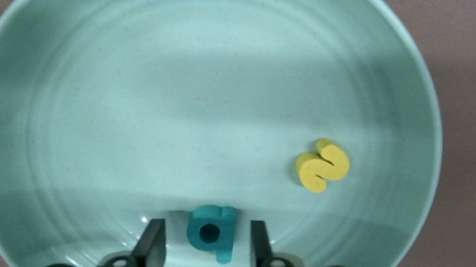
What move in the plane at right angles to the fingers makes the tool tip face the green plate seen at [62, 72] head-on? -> Adjust 6.0 centimeters left and 8.4 centimeters up.
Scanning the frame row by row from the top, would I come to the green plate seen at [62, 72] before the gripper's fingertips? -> Yes.
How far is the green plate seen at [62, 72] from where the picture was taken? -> That's 13.4 centimeters.
